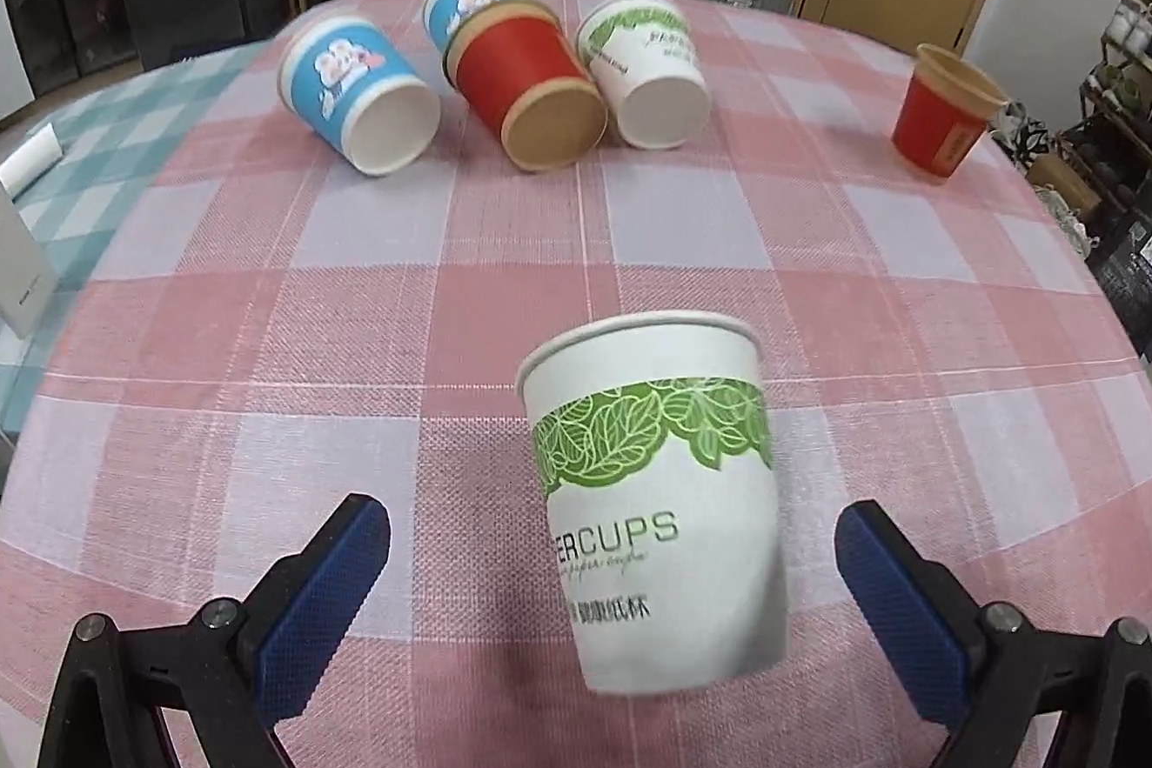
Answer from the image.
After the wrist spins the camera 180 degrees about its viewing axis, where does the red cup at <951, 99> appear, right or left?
left
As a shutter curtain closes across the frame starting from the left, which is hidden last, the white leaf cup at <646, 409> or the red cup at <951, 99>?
the red cup
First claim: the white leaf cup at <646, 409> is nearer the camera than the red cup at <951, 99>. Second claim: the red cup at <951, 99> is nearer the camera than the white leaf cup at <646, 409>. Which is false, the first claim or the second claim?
the second claim
